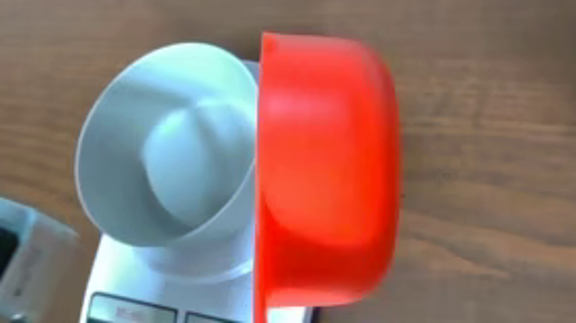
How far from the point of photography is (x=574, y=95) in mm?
375

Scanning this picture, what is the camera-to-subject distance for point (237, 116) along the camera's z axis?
0.40 m

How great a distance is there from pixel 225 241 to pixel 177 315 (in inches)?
2.53

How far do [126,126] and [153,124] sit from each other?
0.056 feet

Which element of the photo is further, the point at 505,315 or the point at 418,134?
the point at 418,134

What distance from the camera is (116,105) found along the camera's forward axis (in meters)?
0.40

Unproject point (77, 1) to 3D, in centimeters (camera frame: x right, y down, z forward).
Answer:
(-17.6, -13.3, 56.3)

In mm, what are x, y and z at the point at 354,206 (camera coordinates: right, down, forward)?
(10, 7, 100)

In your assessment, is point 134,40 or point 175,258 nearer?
point 175,258

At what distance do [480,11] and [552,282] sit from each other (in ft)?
0.56

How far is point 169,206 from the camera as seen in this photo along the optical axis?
40.1 centimetres

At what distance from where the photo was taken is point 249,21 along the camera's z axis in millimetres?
482

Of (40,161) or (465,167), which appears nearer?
(465,167)

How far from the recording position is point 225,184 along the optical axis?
39.7 cm

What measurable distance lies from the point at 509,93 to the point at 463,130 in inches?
1.26

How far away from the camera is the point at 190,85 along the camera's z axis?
1.323 ft

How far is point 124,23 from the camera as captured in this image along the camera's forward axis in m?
0.53

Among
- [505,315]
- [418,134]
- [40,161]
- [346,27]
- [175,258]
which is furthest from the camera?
[40,161]

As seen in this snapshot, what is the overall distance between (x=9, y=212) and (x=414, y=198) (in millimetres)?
225

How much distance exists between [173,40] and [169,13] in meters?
0.03

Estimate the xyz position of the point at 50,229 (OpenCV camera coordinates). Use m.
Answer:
(-0.091, 0.026, 0.249)

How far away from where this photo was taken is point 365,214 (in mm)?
100

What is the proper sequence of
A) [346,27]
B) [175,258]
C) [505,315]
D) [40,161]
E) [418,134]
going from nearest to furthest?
[505,315]
[175,258]
[418,134]
[346,27]
[40,161]
